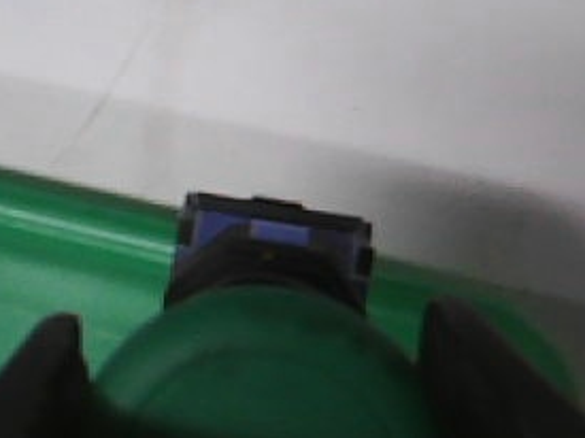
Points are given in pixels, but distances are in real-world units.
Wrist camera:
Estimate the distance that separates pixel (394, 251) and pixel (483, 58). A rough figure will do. Approximately 5 cm.
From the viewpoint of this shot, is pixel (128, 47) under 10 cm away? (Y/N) N
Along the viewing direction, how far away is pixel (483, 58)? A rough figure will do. About 26 cm.
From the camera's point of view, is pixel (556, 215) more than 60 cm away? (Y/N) N
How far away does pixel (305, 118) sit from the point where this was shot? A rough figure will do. 27 cm or so.
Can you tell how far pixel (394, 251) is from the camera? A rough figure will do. Maybe 27 cm.
